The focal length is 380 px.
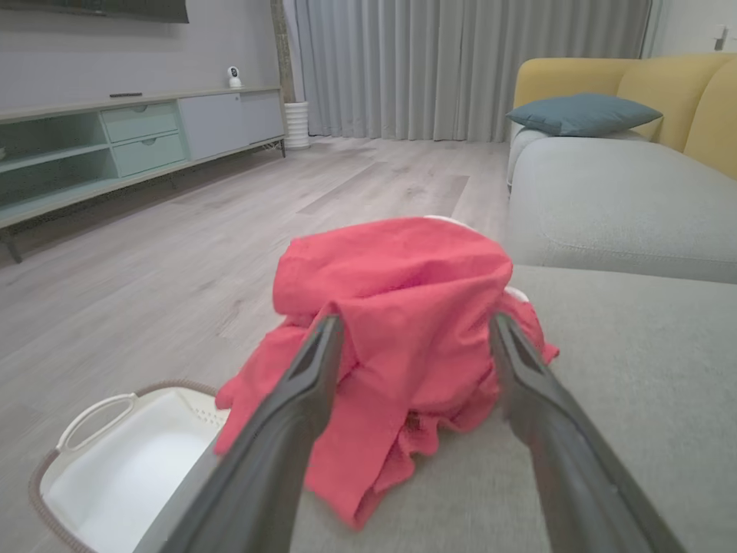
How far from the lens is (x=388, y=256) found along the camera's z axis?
284mm

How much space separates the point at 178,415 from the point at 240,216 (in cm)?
133.2

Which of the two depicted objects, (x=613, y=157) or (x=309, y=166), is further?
(x=309, y=166)

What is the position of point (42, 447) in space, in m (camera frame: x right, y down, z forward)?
(-0.603, 0.317, 0.724)

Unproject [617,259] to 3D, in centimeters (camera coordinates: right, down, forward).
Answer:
(39.8, -2.8, 55.7)

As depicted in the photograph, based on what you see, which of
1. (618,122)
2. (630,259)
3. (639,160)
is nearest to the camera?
(630,259)

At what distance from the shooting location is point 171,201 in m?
2.11

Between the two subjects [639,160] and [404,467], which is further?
[639,160]

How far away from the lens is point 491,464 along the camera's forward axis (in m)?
0.22

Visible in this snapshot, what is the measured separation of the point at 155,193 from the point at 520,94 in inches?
95.43

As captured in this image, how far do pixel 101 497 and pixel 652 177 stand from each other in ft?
4.00

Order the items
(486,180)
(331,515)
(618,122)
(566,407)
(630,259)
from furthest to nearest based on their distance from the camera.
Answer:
(486,180), (618,122), (630,259), (331,515), (566,407)

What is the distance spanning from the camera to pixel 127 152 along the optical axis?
186.5cm

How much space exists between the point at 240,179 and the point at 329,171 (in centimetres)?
55.9

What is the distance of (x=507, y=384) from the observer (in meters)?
0.08

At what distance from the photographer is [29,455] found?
70.8 cm

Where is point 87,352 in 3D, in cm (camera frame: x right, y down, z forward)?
(-68.8, 18.9, 97.8)

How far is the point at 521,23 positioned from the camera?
302.4 centimetres

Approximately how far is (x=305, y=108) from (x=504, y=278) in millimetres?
3393

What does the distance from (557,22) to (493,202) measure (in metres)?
2.19

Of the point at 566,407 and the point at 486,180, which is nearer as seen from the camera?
the point at 566,407

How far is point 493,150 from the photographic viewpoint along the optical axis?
309.9 centimetres

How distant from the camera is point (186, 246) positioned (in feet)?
5.07
